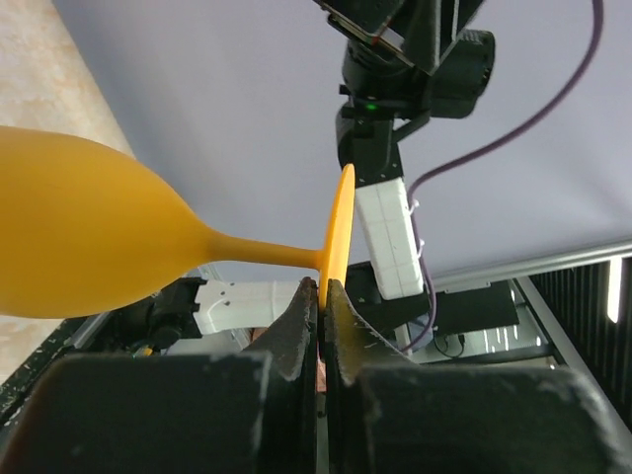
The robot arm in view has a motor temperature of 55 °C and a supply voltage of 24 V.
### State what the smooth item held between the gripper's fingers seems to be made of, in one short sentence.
It seems to be made of plastic or silicone.

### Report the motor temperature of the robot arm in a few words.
55 °C

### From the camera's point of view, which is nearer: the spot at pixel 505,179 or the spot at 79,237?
The spot at 79,237.

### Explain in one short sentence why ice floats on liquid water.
Ice floats because it is less dense than liquid water.

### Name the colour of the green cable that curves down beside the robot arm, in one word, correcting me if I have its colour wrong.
Purple

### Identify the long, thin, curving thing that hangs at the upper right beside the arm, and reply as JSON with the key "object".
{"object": "cable"}

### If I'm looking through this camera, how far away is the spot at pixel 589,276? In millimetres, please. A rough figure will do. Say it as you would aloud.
Three thousand seven hundred twenty-eight millimetres.

